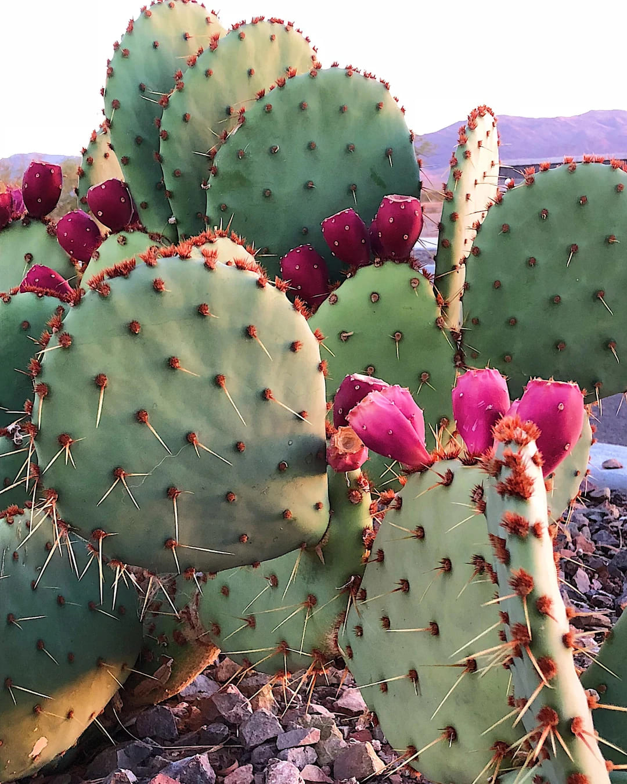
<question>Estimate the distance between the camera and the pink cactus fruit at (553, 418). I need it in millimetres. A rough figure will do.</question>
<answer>813</answer>
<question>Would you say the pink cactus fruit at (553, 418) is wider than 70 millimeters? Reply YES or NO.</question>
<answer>NO.</answer>
